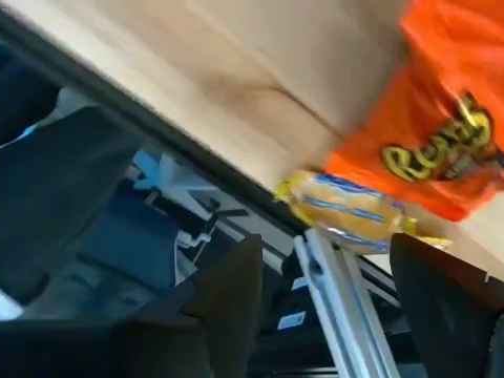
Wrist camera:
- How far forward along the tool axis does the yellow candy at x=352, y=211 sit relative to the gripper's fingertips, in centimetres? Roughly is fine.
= 3
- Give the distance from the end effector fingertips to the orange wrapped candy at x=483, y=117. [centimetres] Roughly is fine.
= 6
